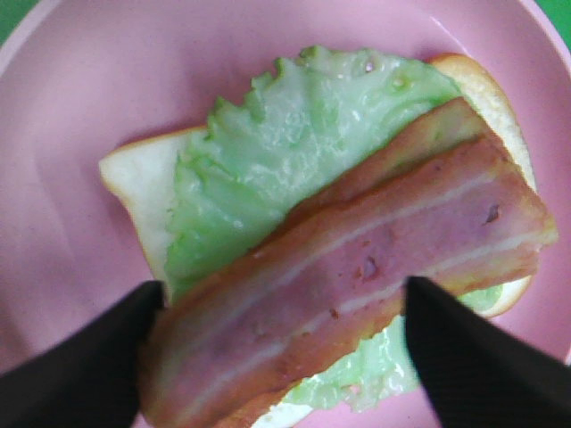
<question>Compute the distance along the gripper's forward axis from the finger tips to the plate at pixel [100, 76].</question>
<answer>The plate is 36 mm ahead.</answer>
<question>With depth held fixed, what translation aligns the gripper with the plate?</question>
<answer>You'd go 54 mm left and 58 mm up.</answer>
